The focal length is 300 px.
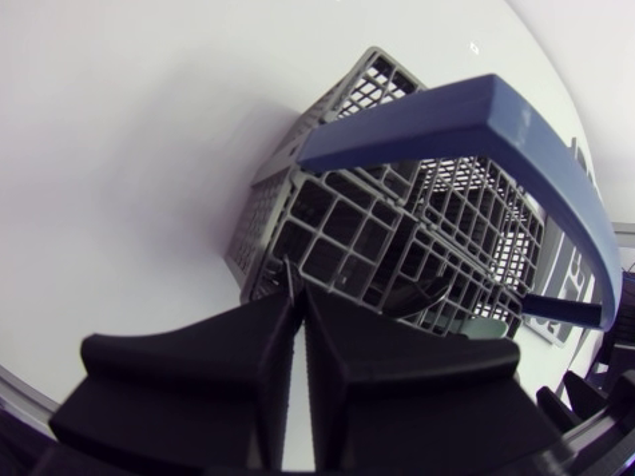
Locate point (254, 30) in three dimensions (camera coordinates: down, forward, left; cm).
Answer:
(-18.9, 22.5, 5.5)

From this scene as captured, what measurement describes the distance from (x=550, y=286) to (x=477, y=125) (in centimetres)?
56.4

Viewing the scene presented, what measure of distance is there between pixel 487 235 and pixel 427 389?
0.595 feet

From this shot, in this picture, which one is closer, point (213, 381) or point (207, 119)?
point (213, 381)

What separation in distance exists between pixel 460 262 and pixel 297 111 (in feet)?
0.592

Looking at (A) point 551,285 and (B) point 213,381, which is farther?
(A) point 551,285

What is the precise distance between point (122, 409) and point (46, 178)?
244 millimetres

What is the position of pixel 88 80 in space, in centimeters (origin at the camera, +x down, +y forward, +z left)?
(-12.8, 17.3, 19.0)

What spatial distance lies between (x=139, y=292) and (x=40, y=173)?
0.438ft

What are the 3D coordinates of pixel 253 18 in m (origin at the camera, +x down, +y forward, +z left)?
(-0.204, 0.223, 0.057)

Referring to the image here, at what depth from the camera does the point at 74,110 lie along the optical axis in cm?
17.2

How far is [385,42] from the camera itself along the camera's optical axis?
0.279 meters

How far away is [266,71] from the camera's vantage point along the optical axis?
23.4 centimetres

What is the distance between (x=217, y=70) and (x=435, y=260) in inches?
8.81

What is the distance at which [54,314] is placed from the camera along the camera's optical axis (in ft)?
0.582

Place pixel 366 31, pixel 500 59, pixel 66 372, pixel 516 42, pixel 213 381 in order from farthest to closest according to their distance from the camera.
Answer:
pixel 516 42 → pixel 500 59 → pixel 366 31 → pixel 66 372 → pixel 213 381

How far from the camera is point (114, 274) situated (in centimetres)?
20.0

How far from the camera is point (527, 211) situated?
0.202 metres

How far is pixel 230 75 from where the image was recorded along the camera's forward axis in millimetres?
222

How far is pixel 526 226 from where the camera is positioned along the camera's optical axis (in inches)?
7.92

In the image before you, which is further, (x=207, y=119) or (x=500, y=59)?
(x=500, y=59)

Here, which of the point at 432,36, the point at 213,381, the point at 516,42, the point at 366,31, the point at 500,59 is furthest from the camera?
the point at 516,42

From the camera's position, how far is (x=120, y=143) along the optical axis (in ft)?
0.634
